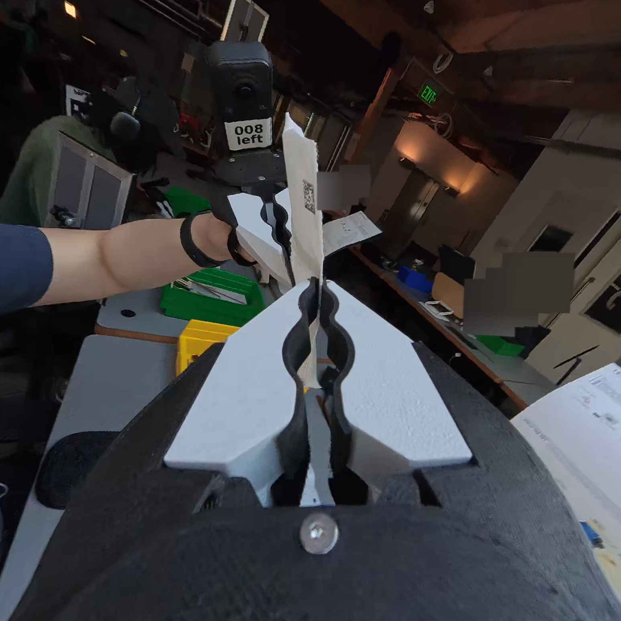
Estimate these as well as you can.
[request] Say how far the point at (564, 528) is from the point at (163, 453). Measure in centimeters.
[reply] roughly 7.5cm
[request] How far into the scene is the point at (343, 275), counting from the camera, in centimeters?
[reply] Maybe 405.0cm.
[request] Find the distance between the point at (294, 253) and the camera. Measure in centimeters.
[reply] The point at (294, 253) sits about 16.5cm away.
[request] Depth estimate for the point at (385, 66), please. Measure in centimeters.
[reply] About 483.3cm.
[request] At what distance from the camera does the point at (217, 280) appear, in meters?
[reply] 1.139m from the camera.
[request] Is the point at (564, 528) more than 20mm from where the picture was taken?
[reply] Yep.
